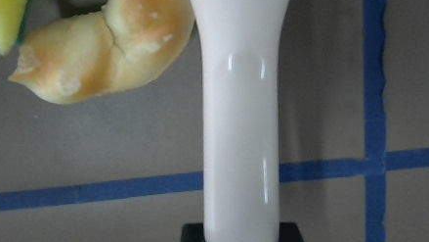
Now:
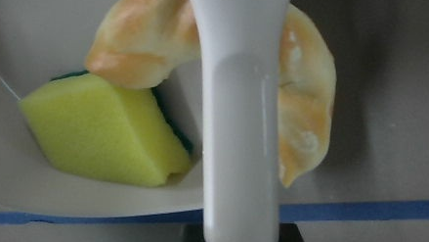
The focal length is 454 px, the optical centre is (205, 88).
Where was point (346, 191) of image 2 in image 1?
[0, 181]
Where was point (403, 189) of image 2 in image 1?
[49, 176]
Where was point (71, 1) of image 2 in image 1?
out of view
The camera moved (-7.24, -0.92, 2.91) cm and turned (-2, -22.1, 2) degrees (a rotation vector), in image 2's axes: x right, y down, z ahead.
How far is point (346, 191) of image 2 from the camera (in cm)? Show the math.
In image 1: (0, 181)
Lens distortion: small
Without the rotation = (0, 181) rotated by (2, 22.1, -2) degrees = (191, 161)
Shift in x = 191 - 346 = -155 px
Pixels from centre = 191 - 205 = -14 px
Depth = (focal length * move right - pixels from centre * move ahead) / shift = (454 * (-7.24) - (-14) * 2.91) / (-155) = (-3286.96 - (-40.74)) / (-155) = -3246.22 / (-155) = 20.9 cm
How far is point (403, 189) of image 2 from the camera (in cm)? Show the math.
In image 1: (49, 176)
Lens distortion: small
Without the rotation = (49, 176) rotated by (2, 22.1, -2) degrees = (233, 157)
Shift in x = 233 - 403 = -170 px
Pixels from centre = 233 - 205 = 28 px
Depth = (focal length * move right - pixels from centre * move ahead) / shift = (454 * (-7.24) - 28 * 2.91) / (-170) = (-3286.96 - 81.48) / (-170) = -3368.44 / (-170) = 19.8 cm
